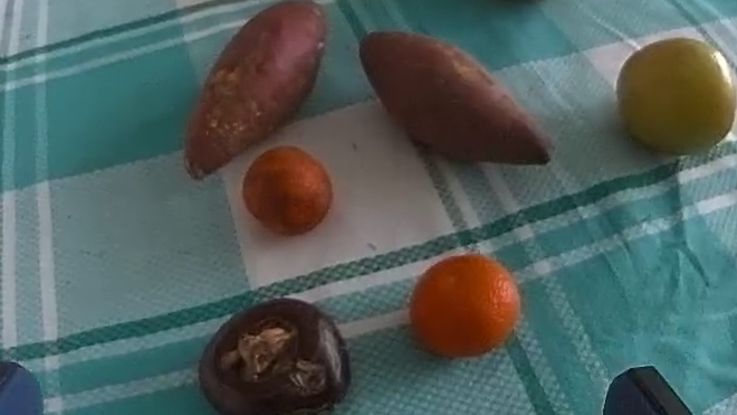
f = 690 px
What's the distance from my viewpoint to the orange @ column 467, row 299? 20.5 cm.
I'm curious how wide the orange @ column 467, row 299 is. roughly 3.4 cm
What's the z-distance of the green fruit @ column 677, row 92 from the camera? It's 24.3 cm away.
